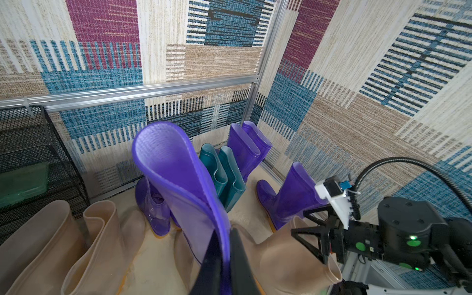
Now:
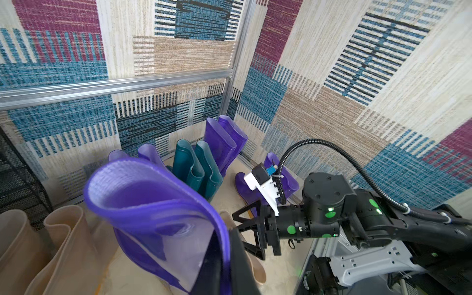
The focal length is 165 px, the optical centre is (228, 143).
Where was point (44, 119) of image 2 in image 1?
[88, 120]
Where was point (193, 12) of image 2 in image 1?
[223, 20]
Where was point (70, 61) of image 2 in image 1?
[112, 68]
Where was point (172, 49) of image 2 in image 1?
[201, 56]
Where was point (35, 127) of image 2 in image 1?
[80, 127]
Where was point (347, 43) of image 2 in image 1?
[390, 47]
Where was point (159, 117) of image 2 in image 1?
[185, 120]
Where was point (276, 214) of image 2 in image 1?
moved
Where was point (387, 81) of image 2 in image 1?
[440, 89]
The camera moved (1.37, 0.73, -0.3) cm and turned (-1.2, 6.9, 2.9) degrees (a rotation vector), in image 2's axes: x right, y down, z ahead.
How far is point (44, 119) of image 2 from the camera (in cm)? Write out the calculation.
Match in image 1: (88, 120)
Lens distortion: small
Without the rotation = (88, 120) rotated by (1.2, -6.9, -2.9) degrees = (48, 122)
Shift in x = 48 - 44 = 4 px, too small to triangulate
Estimated depth ≈ 42.6 cm
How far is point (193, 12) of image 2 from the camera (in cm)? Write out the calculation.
Match in image 1: (223, 20)
Lens distortion: small, but non-square pixels can throw off triangulation
Estimated depth ≈ 55.6 cm
